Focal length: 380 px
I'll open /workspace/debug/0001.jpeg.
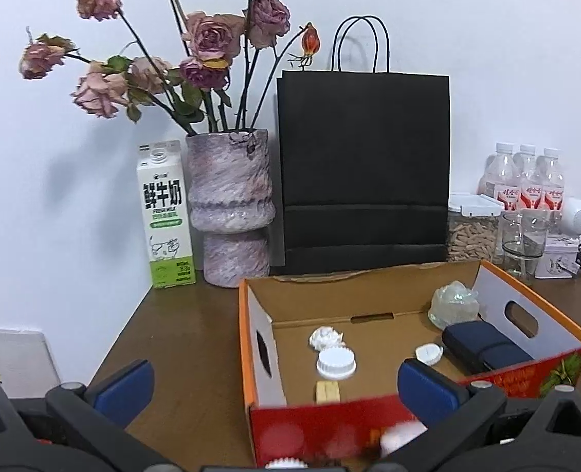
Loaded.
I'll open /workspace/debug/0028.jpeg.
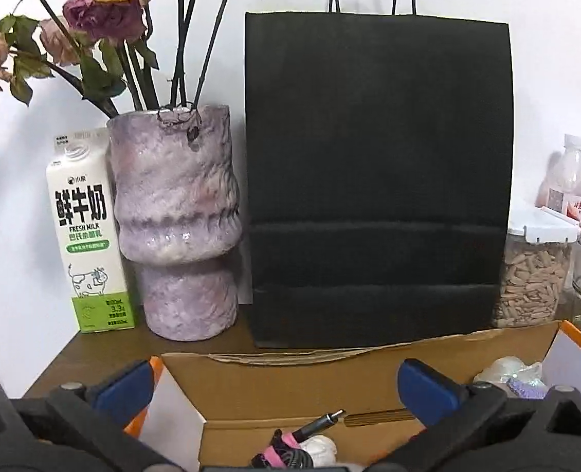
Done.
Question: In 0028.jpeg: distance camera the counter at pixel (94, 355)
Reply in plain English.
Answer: Close to 36.7 cm.

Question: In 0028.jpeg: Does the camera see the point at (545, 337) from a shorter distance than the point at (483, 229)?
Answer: Yes.

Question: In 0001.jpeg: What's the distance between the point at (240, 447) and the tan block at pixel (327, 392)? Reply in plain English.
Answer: Best guess: 9.7 cm.

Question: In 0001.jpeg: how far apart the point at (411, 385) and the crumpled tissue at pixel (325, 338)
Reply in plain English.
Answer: Best guess: 30.5 cm.

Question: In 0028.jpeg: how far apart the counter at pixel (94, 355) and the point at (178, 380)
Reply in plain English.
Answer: That's roughly 17.8 cm.

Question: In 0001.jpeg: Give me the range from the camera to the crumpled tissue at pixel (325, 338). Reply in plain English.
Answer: Looks like 42.0 cm.

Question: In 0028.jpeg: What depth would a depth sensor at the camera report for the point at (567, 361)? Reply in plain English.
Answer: Estimated at 24.4 cm.

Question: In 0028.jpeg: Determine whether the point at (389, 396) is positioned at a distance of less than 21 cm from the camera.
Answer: No.

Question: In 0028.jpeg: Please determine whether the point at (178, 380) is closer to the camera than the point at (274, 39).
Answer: Yes.

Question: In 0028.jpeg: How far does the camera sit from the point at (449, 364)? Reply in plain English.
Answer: 26.4 cm.

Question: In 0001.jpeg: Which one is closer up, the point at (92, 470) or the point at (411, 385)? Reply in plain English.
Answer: That's the point at (92, 470).

